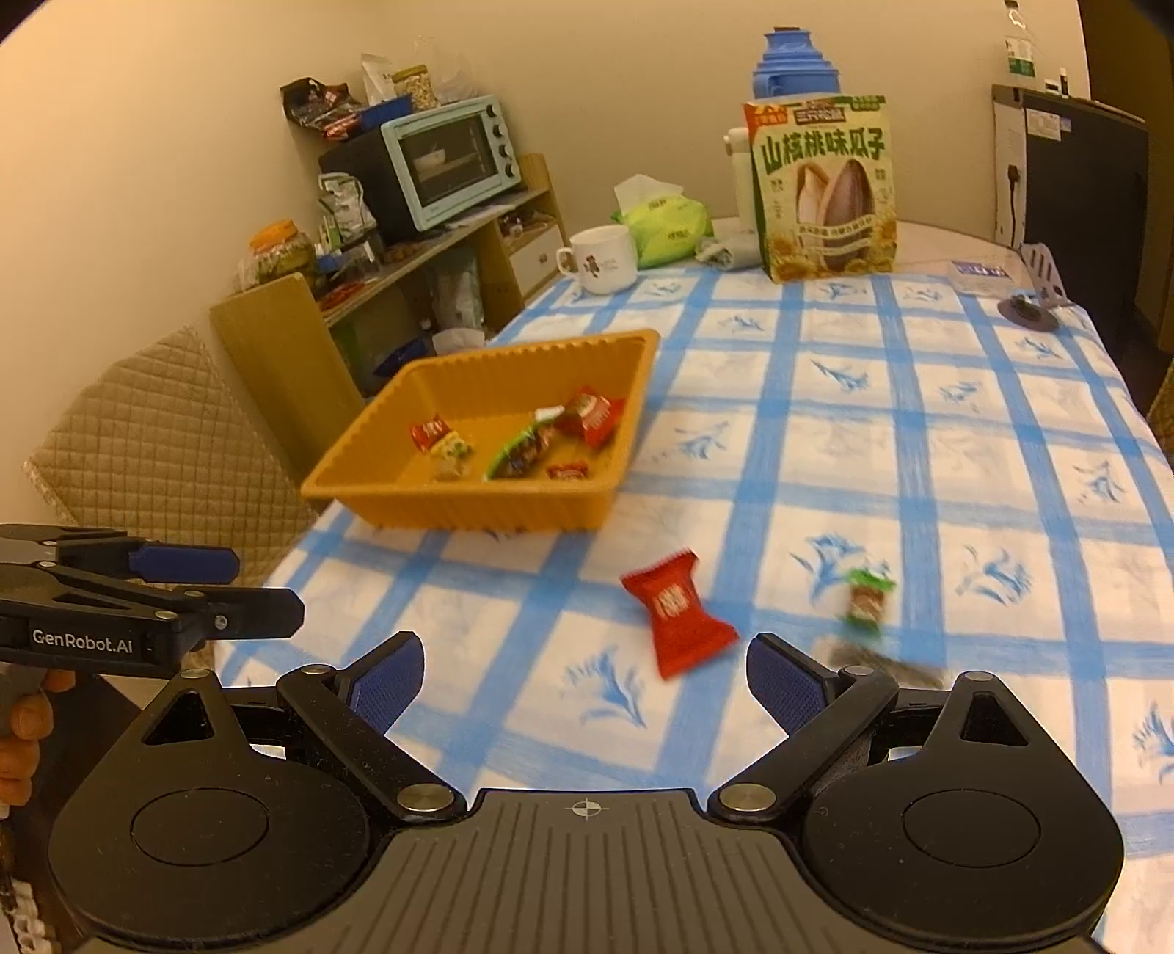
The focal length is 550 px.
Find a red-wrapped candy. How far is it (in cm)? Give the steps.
Position in the image: (687, 634)
Edges: (659, 562), (702, 661)
Size in the image = √((702 - 659)² + (661 - 562)²) = 108 px
Actual size ≈ 6.4 cm
Depth = focal length × actual size / size in the image = 550 × 6.4 / 108 = 32.6 cm
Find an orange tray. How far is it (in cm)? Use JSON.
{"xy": [486, 392], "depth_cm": 54.1}
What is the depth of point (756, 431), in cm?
44.0
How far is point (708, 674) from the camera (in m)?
0.293
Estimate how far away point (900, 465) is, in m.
0.371
